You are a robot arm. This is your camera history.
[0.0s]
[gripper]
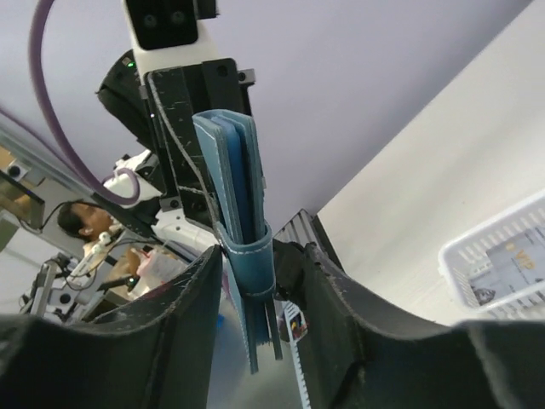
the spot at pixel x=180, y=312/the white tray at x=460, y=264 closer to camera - the spot at pixel x=180, y=312
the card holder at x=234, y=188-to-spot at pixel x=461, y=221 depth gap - 36 centimetres
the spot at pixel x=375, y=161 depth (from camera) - 75 centimetres
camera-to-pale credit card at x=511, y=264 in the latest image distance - 39 centimetres
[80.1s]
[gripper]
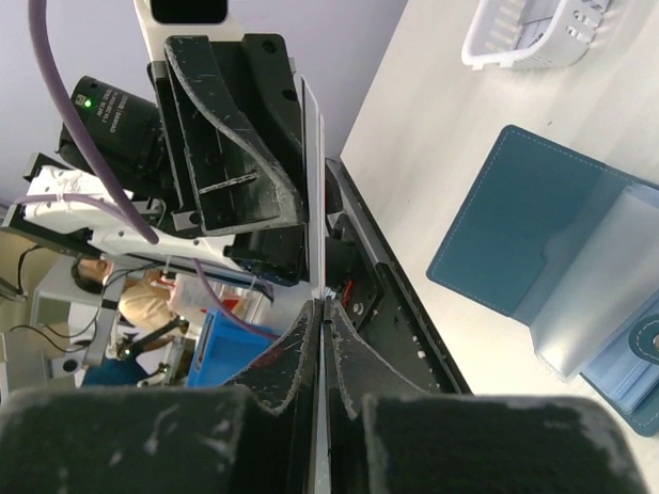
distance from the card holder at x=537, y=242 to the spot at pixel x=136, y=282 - 77 centimetres
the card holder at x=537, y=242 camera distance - 24 centimetres
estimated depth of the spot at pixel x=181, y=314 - 105 centimetres
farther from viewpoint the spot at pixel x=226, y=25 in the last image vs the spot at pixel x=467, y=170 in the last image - the spot at pixel x=467, y=170 in the last image
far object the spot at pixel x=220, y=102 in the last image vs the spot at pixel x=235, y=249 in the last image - the spot at pixel x=235, y=249 in the last image
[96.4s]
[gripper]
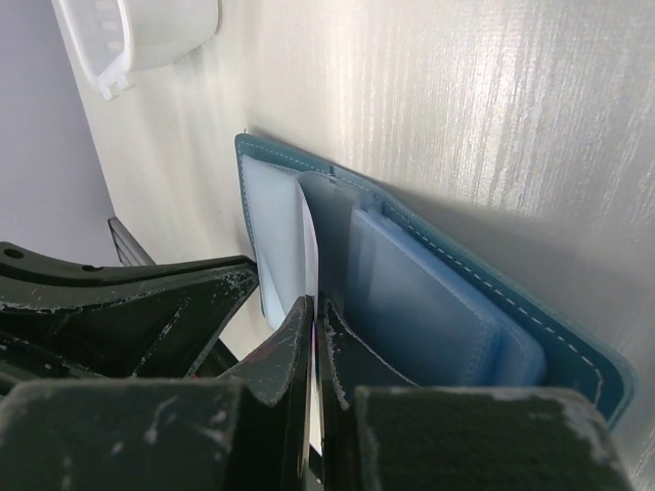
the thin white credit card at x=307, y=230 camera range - 14 centimetres
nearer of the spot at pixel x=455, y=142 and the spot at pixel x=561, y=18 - the spot at pixel x=561, y=18
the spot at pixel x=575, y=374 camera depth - 8 centimetres
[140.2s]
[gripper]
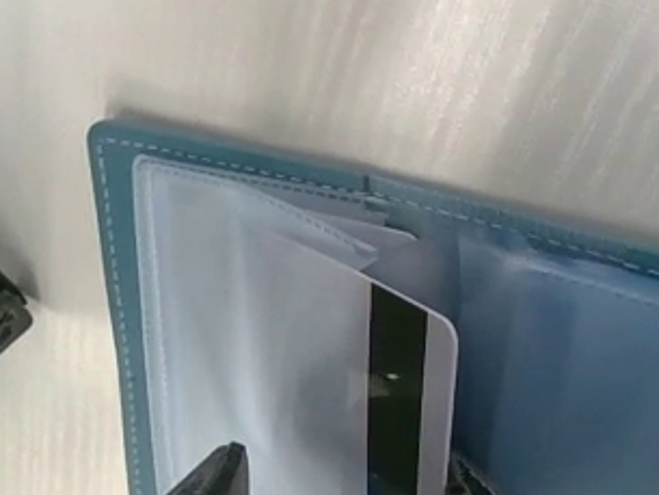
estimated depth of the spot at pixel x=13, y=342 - 21 centimetres
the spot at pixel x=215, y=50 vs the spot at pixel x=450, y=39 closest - the spot at pixel x=450, y=39
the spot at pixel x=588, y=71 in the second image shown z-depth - 27 centimetres
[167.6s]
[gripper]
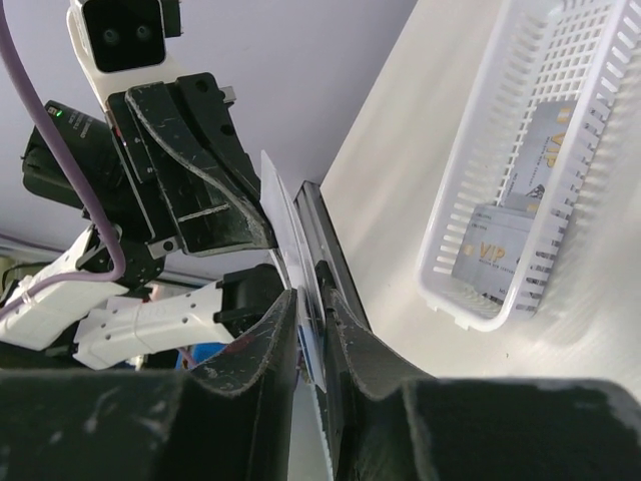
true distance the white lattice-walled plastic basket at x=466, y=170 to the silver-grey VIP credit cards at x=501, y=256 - 8 centimetres
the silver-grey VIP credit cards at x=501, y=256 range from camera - 31 centimetres
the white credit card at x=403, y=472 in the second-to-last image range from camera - 13 centimetres
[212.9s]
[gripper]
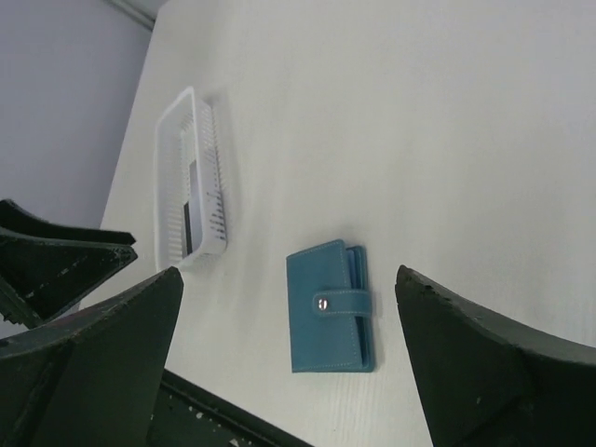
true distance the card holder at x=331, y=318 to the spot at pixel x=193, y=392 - 22 centimetres
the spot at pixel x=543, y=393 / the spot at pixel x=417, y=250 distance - 23 centimetres
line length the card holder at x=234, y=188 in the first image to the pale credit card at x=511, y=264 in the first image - 41 centimetres
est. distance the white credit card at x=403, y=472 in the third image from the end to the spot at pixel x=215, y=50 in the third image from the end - 8 centimetres
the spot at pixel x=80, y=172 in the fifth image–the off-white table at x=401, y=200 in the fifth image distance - 32 centimetres
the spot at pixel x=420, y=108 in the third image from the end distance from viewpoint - 13 centimetres
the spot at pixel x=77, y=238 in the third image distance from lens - 60 centimetres
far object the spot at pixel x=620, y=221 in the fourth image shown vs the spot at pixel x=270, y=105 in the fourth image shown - the spot at pixel x=270, y=105 in the fourth image shown
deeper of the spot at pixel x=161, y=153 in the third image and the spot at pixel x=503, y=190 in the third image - the spot at pixel x=161, y=153 in the third image
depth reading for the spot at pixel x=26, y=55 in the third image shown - 49 centimetres
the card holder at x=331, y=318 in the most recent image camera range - 30 centimetres
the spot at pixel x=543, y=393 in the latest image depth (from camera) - 6 centimetres
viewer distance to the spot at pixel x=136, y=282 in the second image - 82 centimetres
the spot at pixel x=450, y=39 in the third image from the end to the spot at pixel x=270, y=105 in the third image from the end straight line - 3 centimetres
